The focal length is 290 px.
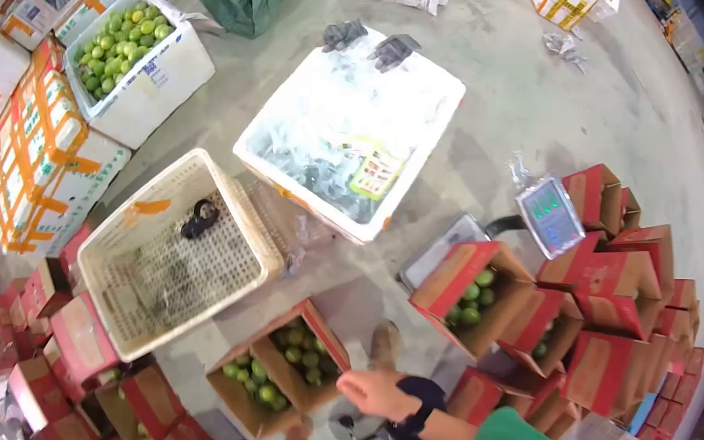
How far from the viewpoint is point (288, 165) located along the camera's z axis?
2.551ft

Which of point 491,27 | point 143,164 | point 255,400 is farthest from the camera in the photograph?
point 491,27

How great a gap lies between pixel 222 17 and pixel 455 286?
55.97 inches

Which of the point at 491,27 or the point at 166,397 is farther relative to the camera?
the point at 491,27

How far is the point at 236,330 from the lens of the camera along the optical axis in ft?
2.933

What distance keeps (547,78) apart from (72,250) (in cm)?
230.5

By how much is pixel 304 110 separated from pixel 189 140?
0.555m

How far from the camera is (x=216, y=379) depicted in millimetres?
680

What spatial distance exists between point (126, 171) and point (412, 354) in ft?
4.591

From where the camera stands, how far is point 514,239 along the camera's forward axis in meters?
1.033

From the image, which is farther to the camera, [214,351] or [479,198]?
[479,198]

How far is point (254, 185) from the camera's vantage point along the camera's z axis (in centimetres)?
98.5

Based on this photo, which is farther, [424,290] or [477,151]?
[477,151]

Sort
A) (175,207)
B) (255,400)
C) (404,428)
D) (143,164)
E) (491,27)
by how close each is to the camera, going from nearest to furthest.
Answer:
(404,428) < (255,400) < (175,207) < (143,164) < (491,27)

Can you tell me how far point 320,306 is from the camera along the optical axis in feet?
3.135

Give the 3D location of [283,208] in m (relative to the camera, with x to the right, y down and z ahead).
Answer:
(-0.233, -0.039, 0.969)

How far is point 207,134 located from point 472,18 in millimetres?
1400

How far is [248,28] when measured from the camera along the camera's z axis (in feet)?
3.247

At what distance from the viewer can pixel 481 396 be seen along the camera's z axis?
0.753 m

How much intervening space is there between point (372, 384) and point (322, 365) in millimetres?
527

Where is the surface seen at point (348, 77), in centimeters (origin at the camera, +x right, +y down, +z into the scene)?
(-0.1, -43.3, 79.9)

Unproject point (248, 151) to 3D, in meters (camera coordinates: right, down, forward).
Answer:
(-0.265, -0.180, 0.702)

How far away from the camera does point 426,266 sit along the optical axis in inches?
36.23
